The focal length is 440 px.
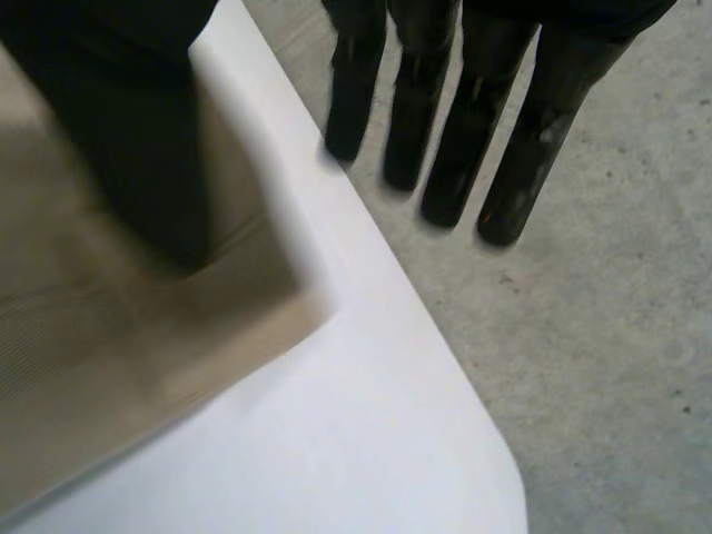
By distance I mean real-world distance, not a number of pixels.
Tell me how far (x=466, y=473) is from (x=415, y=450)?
97mm

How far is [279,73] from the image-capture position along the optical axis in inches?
22.21

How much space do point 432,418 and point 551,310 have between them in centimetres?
21.1

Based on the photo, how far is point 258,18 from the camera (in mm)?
576

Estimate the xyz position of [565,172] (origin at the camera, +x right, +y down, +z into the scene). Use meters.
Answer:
(0.245, -0.104, 0.500)

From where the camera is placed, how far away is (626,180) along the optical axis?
0.482m

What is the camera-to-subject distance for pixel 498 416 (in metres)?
0.581

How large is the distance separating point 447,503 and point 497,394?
215 millimetres

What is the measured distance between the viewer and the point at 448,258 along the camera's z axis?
22.10 inches

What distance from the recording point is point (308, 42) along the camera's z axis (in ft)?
1.846

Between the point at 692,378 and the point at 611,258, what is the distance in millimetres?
166

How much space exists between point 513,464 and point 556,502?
0.083m

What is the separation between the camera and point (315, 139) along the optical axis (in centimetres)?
55.5

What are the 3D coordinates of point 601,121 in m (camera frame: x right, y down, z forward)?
(0.275, -0.156, 0.479)

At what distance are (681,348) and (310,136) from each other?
0.503 m

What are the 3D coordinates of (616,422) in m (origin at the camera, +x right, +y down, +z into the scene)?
(0.326, 0.196, 0.535)

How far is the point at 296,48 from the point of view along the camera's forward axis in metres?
0.569

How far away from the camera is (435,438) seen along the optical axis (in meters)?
0.432
